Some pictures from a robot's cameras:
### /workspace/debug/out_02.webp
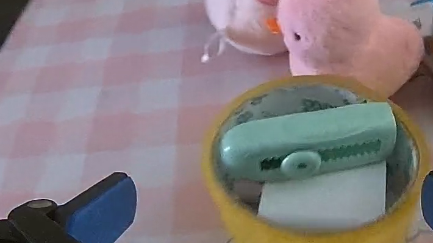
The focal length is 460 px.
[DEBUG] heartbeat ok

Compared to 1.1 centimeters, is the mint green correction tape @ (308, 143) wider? Yep
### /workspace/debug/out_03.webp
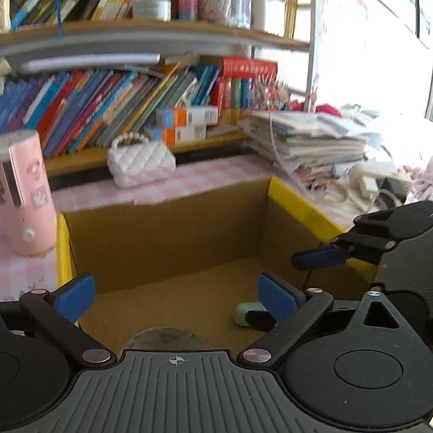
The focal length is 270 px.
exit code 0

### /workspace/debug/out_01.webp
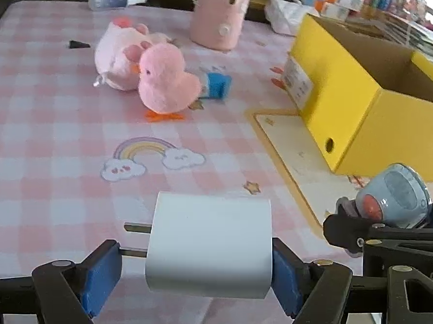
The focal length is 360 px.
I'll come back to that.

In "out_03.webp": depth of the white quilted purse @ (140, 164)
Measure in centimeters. Approximately 51.6 centimeters
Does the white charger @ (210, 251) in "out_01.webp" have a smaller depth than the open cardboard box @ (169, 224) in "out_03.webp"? Yep
